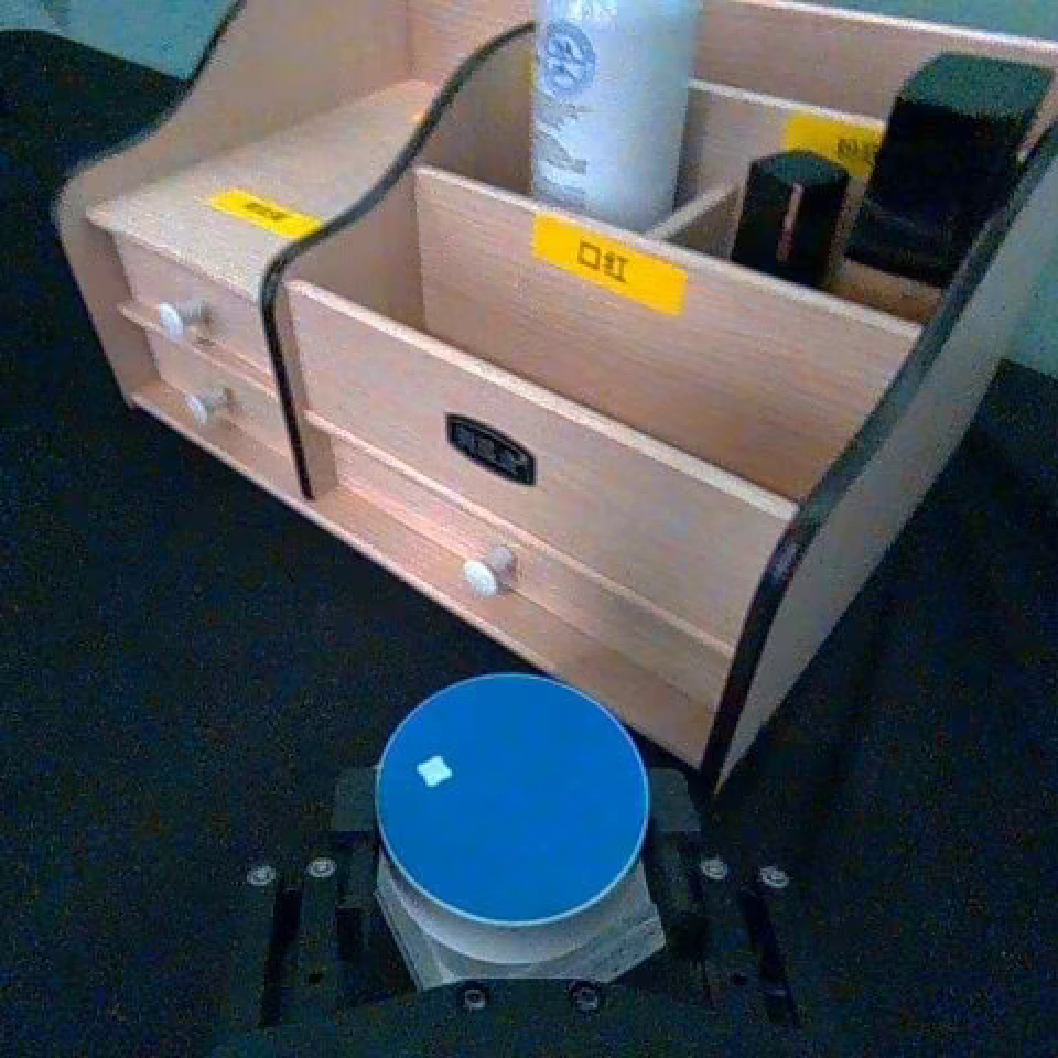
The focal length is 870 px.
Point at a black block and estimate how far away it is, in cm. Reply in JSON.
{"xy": [951, 166], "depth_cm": 19.2}
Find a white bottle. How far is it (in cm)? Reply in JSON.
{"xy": [609, 100], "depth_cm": 23.3}
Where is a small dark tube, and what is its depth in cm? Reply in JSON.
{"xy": [790, 214], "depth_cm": 22.1}
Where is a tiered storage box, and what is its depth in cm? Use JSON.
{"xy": [499, 452], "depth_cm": 22.8}
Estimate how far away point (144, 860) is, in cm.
22.6
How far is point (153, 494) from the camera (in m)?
0.325
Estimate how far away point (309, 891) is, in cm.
13.3
